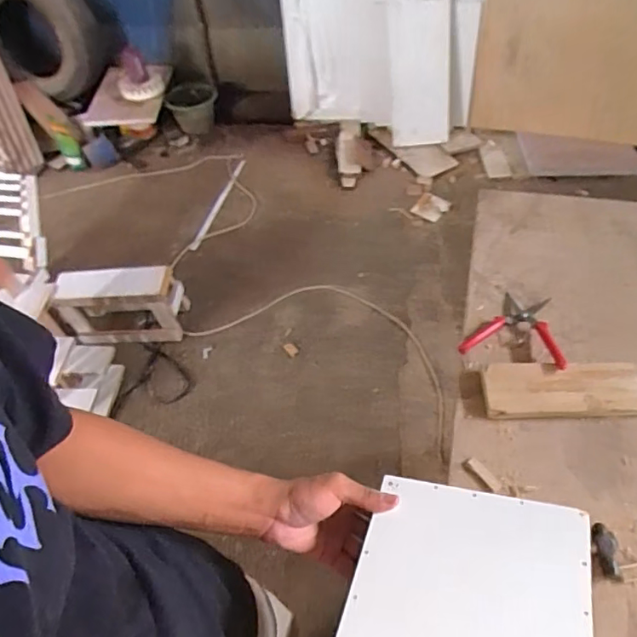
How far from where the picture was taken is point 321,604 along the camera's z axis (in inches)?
51.22

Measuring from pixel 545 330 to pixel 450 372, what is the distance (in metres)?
0.869

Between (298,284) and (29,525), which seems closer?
(29,525)

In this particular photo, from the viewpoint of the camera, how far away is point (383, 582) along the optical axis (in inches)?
18.38

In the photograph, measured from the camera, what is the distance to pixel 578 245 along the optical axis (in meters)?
0.950

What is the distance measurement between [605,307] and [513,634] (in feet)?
1.942

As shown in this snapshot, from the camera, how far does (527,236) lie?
3.221 ft

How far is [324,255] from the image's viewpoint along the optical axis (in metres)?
2.122

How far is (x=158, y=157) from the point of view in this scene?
266.2cm

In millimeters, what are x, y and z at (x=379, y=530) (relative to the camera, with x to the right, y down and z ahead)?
(59, 206, 508)

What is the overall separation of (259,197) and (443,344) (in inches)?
46.66

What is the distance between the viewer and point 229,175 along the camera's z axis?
2.532 m

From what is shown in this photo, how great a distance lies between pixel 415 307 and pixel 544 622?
4.935 ft

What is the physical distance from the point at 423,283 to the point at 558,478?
1301 mm

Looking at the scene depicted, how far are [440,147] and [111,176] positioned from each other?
1.539 meters

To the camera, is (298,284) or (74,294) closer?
(74,294)

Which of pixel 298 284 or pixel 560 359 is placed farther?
pixel 298 284

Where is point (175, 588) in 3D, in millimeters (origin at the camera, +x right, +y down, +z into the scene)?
(-123, 233, 457)

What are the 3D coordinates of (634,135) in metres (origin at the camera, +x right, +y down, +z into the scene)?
(1.268, -0.733, 2.128)

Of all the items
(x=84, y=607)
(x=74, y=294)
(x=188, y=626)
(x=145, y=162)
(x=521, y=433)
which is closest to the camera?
(x=84, y=607)

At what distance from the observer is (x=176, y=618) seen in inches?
17.02

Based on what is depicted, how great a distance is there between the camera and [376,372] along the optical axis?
1.721 m

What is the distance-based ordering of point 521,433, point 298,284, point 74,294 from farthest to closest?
point 298,284 > point 74,294 > point 521,433
